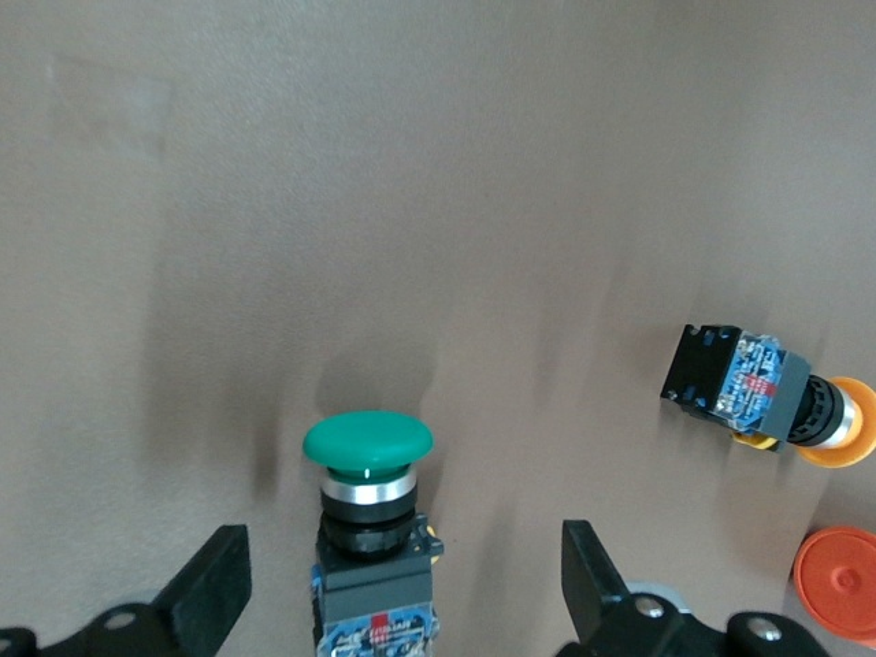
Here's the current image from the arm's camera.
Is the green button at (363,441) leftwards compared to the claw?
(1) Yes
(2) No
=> 1
